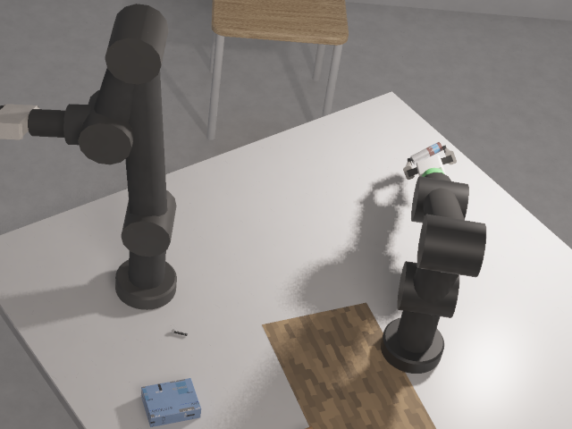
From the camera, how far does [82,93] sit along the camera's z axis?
4.204m

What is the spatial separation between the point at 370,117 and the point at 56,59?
1871mm

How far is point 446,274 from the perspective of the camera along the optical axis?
6.545 ft

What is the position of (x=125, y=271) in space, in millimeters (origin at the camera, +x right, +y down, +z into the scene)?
(-308, 109, 2305)

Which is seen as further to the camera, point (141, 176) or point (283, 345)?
point (283, 345)

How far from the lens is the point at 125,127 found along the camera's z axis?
6.548ft

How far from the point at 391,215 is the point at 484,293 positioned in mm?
273

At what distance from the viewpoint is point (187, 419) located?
6.917ft

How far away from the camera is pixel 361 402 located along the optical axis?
7.163 feet

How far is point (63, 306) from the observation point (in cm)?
227.0

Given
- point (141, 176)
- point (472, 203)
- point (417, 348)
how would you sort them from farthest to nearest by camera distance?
1. point (472, 203)
2. point (417, 348)
3. point (141, 176)

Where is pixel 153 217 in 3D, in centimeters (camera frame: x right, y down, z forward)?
(-23.7, 0.6, 214.7)

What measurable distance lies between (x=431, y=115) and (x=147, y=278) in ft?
7.469

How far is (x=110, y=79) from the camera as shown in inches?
76.82

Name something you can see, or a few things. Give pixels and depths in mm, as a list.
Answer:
- box (171, 402): 2101 mm

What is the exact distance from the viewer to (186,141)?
408.0 cm

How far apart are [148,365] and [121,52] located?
0.610 m

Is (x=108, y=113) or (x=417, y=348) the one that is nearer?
(x=108, y=113)
